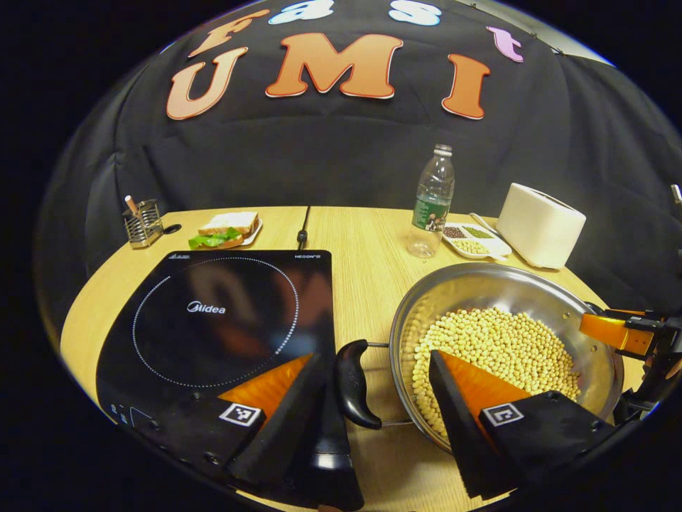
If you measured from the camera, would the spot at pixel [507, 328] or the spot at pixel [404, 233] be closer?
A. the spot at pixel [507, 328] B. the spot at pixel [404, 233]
A. the spot at pixel [507, 328]
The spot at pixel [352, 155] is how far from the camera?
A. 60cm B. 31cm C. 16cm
A. 60cm
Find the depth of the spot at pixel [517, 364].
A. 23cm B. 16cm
B. 16cm
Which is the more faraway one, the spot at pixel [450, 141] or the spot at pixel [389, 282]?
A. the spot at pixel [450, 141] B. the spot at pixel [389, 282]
A. the spot at pixel [450, 141]
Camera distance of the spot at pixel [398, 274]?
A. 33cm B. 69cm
A. 33cm
